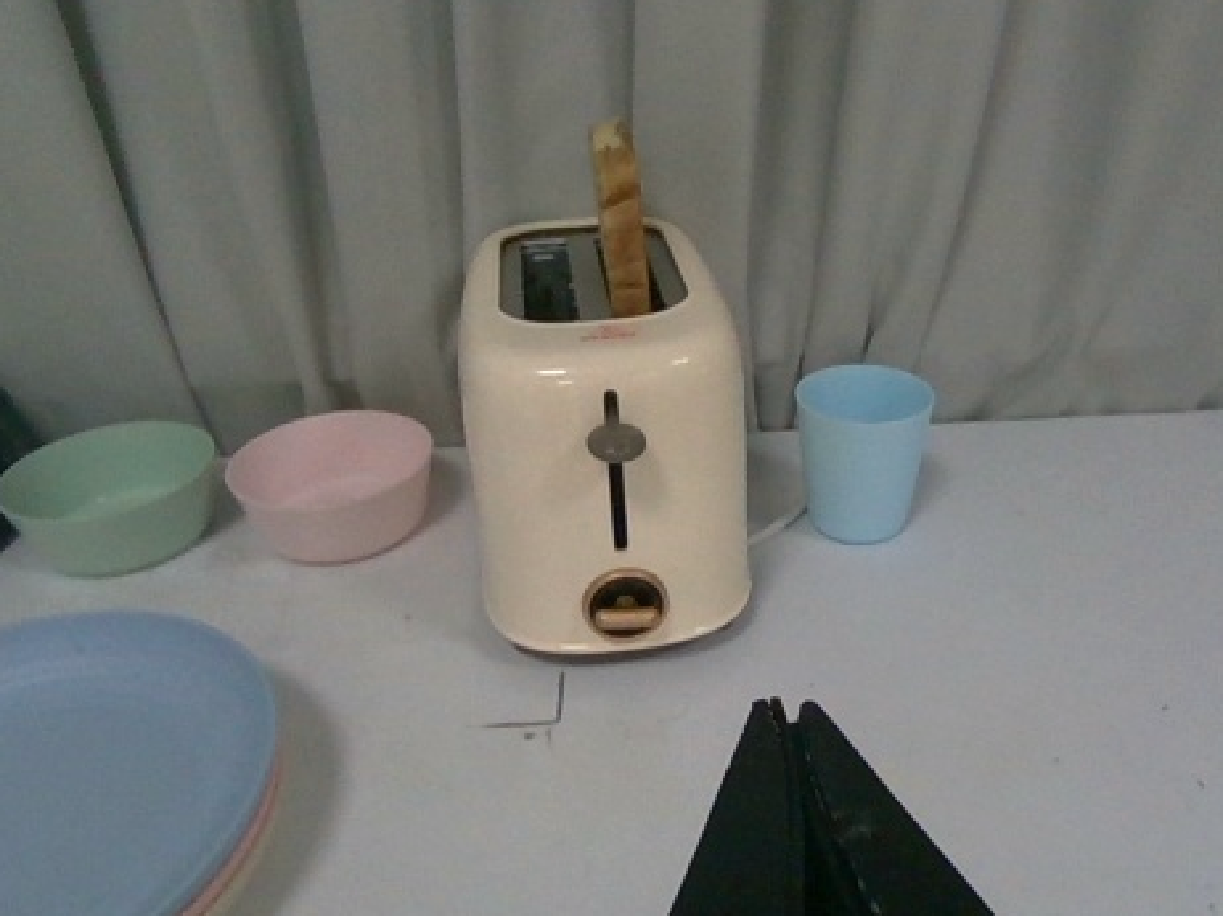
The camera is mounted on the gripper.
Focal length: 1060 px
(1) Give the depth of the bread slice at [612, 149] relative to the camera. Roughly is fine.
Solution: 48 cm
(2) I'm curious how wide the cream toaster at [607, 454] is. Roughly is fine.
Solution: 13 cm
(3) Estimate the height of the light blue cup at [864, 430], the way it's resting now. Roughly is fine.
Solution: 8 cm
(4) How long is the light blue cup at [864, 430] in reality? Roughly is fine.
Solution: 10 cm
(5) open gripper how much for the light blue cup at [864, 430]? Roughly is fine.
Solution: 7 cm
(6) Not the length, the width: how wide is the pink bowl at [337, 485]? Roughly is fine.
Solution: 12 cm
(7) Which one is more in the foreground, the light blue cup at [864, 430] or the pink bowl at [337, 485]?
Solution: the light blue cup
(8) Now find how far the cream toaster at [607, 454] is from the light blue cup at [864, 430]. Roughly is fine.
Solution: 19 cm
